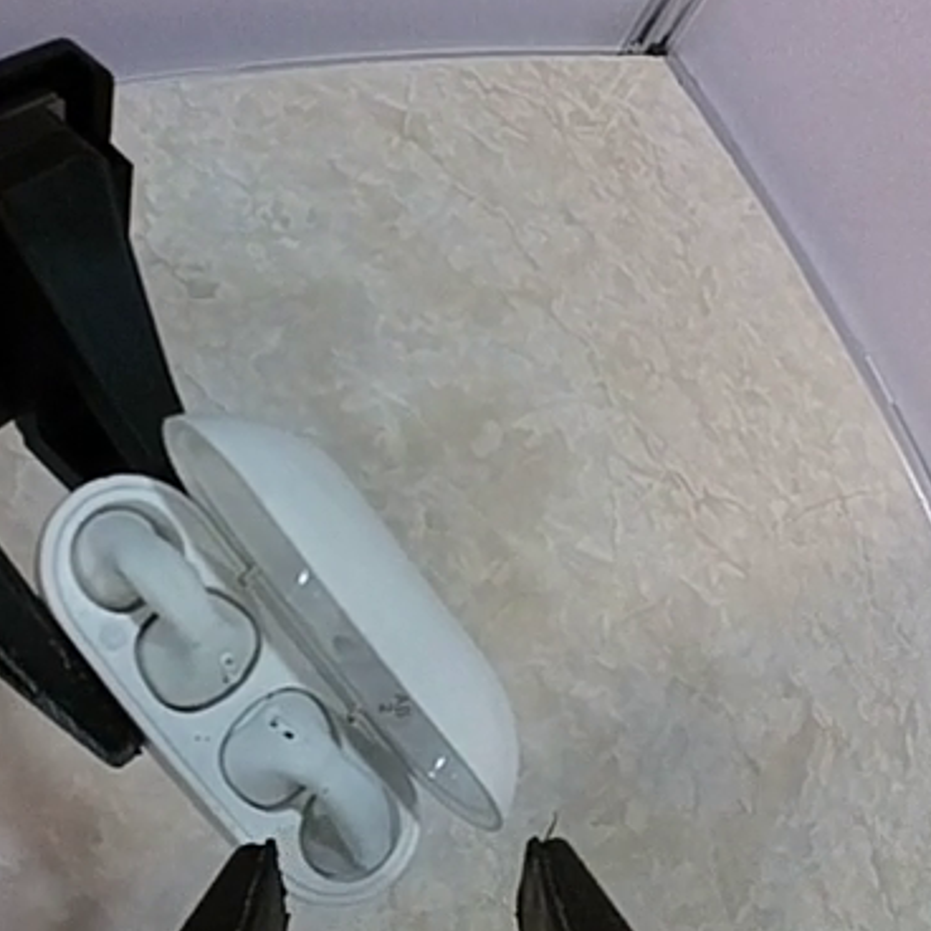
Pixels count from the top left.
If you cut the photo in half but wanted to keep the lid, which half would you throw away, right or left?
=> right
Which half of the photo could you skip when looking for the lid, left or right?
=> right
